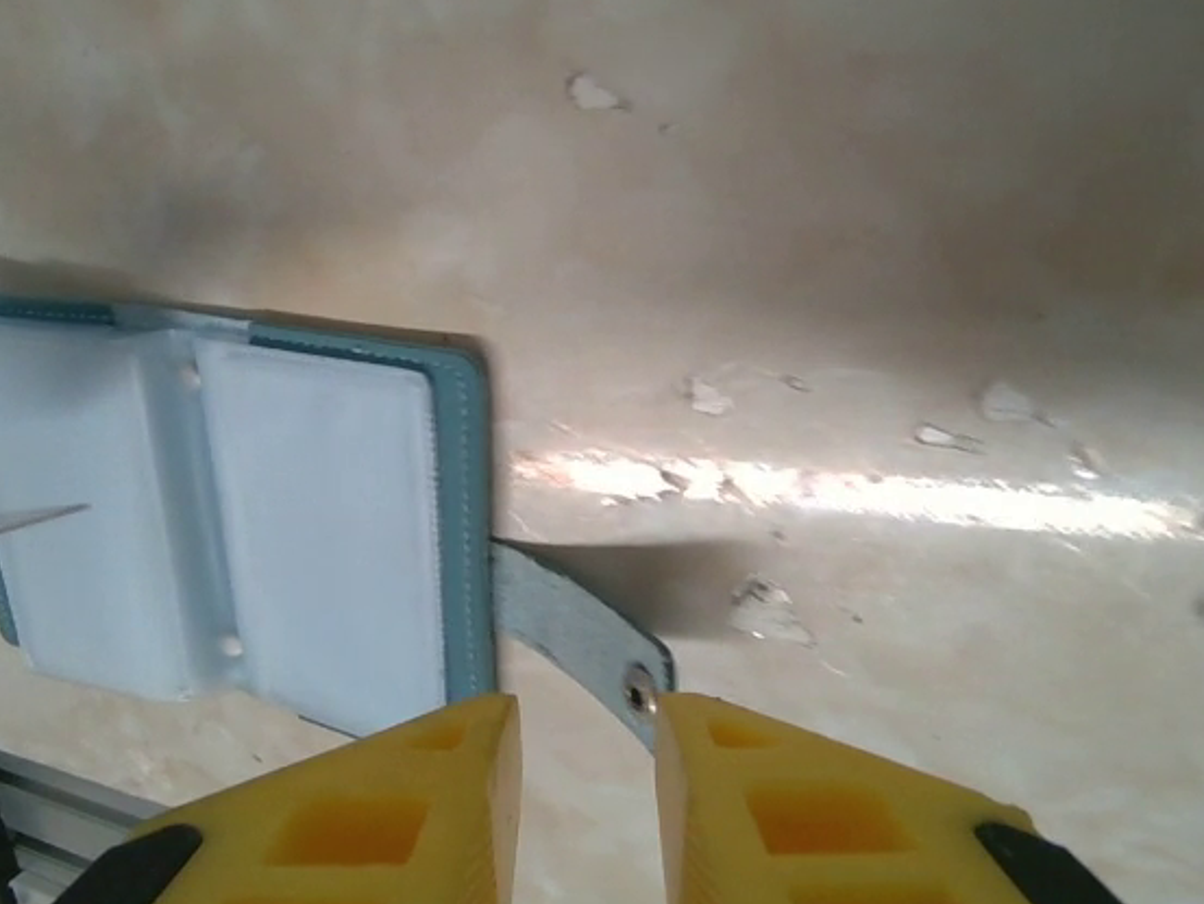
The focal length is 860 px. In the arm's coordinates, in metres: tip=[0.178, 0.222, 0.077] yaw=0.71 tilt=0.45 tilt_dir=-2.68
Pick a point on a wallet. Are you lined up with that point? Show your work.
Wallet: pixel (321, 510)
Where the gripper would land: (752, 490)
Gap right in the image ≈ -0.092 m
Gap up in the image ≈ -0.018 m
Image right, in the arm's axes = (cos(yaw), sin(yaw)) = (cos(0.71), sin(0.71)) = (0.758, 0.652)
Image up, in the arm's axes = (-sin(yaw), cos(yaw)) = (-0.652, 0.758)
Move = gap right · image right + gap up · image up = -0.092 · (0.758, 0.652) + (-0.018) · (-0.652, 0.758) = (-0.058, -0.074) m
New position = tip + move = (0.178, 0.222) + (-0.058, -0.074) = (0.120, 0.148) m
Length of the move = √((-0.058)² + (-0.074)²) = 0.094 m
Lined up (within 0.02 m)? 0.094 ≥ 0.02, so no
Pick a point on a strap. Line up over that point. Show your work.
Strap: pixel (575, 632)
Where the gripper would land: (752, 490)
Gap right in the image ≈ -0.030 m
Gap up in the image ≈ -0.031 m
Image right, in the arm's axes = (cos(yaw), sin(yaw)) = (cos(0.71), sin(0.71)) = (0.758, 0.652)
Image up, in the arm's axes = (-sin(yaw), cos(yaw)) = (-0.652, 0.758)
Move = gap right · image right + gap up · image up = -0.030 · (0.758, 0.652) + (-0.031) · (-0.652, 0.758) = (-0.003, -0.043) m
New position = tip + move = (0.178, 0.222) + (-0.003, -0.043) = (0.175, 0.179) m
Length of the move = √((-0.003)² + (-0.043)²) = 0.043 m
Lined up already (within 0.02 m)? 0.043 ≥ 0.02, so no
